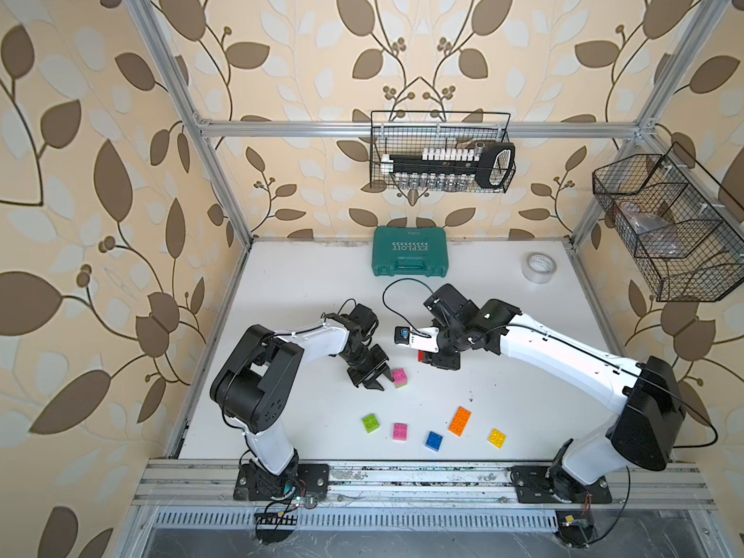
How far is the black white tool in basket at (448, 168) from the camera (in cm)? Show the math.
Opposite edges: (448, 147), (449, 190)
Physical span: about 11.2 cm
Span in pixels = sqrt((449 - 448)^2 + (190 - 147)^2) = 43 px
Focal length: about 350 px
Depth = focal length * physical span / span in pixels = 350 * 11.2 / 43 = 91.2 cm
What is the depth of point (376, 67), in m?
0.827
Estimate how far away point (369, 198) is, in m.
1.123
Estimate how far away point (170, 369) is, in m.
0.865
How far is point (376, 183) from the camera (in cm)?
114.0
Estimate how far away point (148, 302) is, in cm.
78.2
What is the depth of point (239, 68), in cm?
83.6
